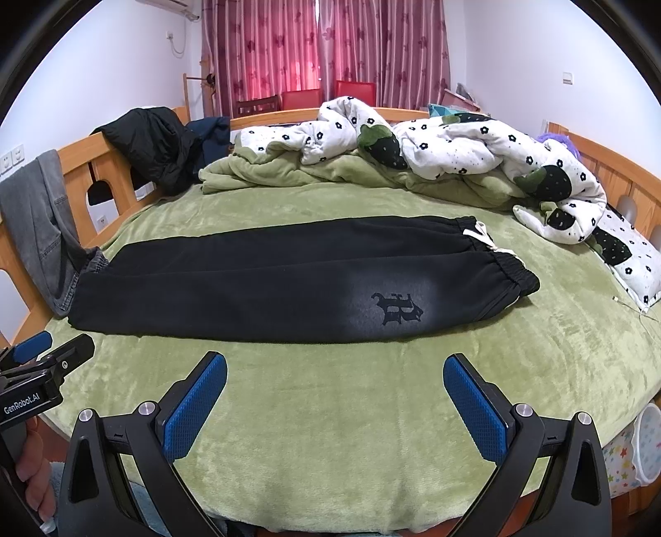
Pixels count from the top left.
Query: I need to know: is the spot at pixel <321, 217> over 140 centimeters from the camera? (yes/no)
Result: no
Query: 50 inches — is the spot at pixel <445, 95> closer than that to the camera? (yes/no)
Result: no
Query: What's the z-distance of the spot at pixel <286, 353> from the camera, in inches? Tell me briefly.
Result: Looking through the camera, the spot at pixel <286, 353> is about 12.6 inches away.
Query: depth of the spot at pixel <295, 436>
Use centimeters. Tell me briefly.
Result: In camera coordinates, the spot at pixel <295, 436> has a depth of 23.5 centimeters.
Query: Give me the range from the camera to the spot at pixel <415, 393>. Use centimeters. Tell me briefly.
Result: The distance from the camera to the spot at pixel <415, 393> is 27.0 centimeters.
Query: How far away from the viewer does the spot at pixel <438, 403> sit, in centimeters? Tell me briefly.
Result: The spot at pixel <438, 403> sits 25.7 centimeters from the camera.
